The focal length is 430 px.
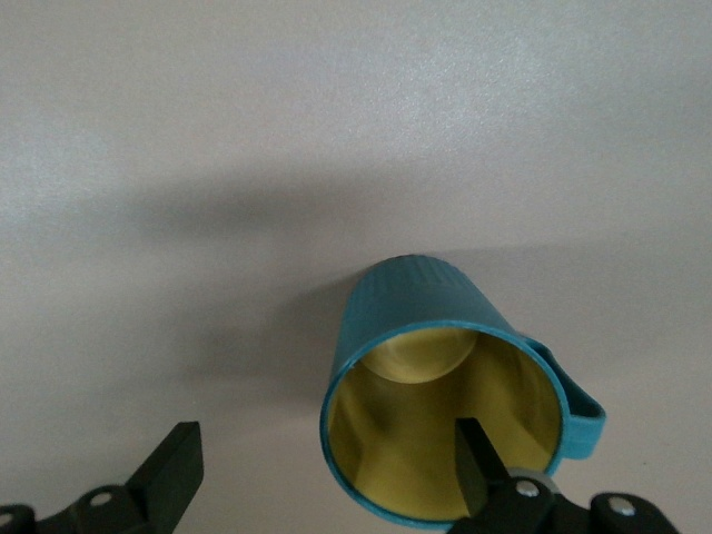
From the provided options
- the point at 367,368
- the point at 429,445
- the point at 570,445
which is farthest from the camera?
the point at 367,368

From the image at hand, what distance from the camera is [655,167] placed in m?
0.20

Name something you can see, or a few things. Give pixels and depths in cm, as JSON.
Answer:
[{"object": "handle", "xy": [579, 413], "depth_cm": 15.3}, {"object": "cup", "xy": [445, 324], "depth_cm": 13.4}]

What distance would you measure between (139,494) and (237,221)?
0.13m

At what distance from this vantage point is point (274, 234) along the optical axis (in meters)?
0.22

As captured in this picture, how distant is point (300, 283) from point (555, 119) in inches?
5.76

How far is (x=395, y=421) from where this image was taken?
0.20 m

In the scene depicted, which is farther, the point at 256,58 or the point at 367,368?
the point at 367,368

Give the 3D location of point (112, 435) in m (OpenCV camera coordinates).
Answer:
(-0.145, 0.098, 0.251)

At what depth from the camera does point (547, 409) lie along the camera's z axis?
14.9cm

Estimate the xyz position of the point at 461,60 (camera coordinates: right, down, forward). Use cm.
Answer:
(4.6, -9.4, 19.4)

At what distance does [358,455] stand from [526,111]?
0.553 ft

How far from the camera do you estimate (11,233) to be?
220 millimetres

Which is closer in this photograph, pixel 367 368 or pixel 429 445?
pixel 429 445

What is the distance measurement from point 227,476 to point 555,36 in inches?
11.46

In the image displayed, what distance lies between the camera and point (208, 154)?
207 millimetres

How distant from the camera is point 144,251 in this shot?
0.22 metres

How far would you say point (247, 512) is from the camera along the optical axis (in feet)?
0.87
